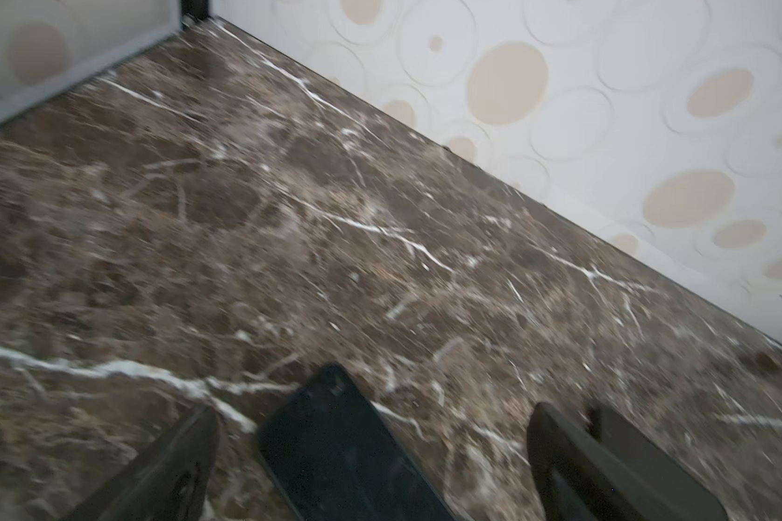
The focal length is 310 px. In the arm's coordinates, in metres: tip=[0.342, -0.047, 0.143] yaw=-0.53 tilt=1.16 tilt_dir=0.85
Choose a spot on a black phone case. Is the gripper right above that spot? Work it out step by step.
Black phone case: at (331, 372)
Spot straight below the gripper: (280, 466)
Error right in the picture ≈ 0.026 m
Error up in the picture ≈ 0.052 m
Picture right, in the arm's axes = (cos(yaw), sin(yaw)) = (cos(-0.53), sin(-0.53)) = (0.863, -0.506)
Picture up, in the arm's axes = (-sin(yaw), cos(yaw)) = (0.506, 0.863)
Move = error right * picture right + error up * picture up = 0.026 * (0.863, -0.506) + 0.052 * (0.506, 0.863) = (0.049, 0.032) m
Goal = tip + move = (0.342, -0.047) + (0.049, 0.032) = (0.391, -0.015) m
Distance to move = sqrt(0.049^2 + 0.032^2) = 0.059 m
Lined up (within 0.02 m)? 0.059 >= 0.02, so no
